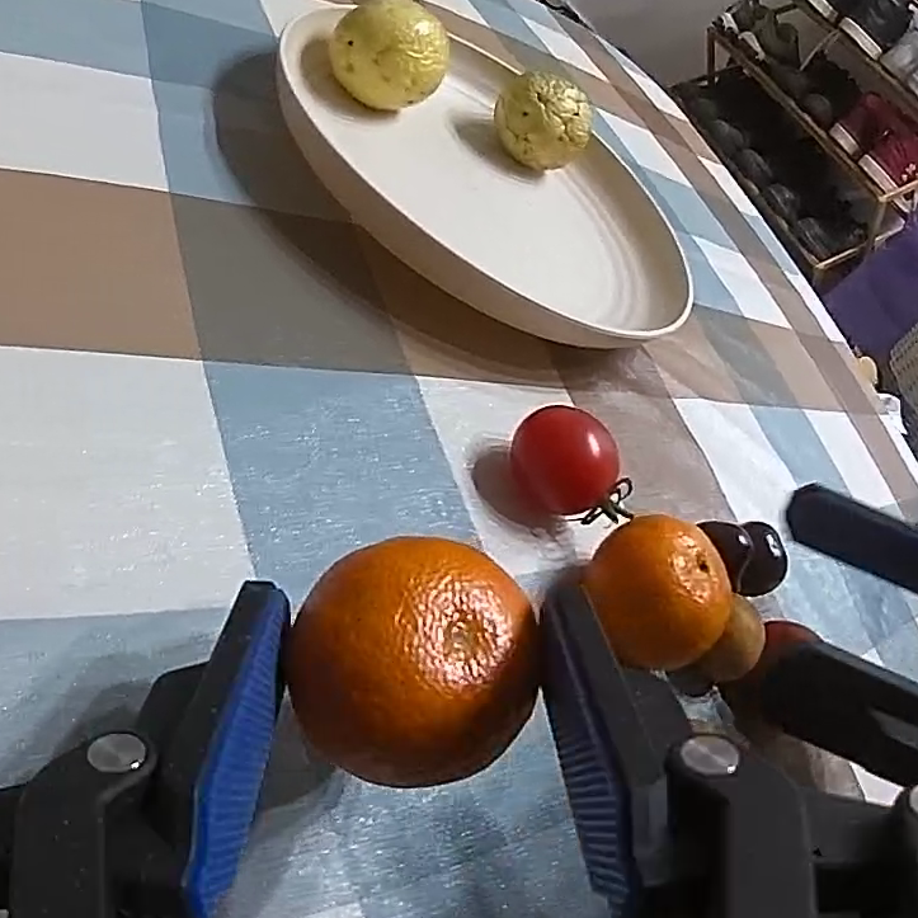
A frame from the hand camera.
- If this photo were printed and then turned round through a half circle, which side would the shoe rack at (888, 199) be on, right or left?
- Left.
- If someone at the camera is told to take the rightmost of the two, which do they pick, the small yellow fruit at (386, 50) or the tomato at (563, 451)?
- The tomato.
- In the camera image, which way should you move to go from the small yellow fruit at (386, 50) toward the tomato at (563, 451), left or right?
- Right.
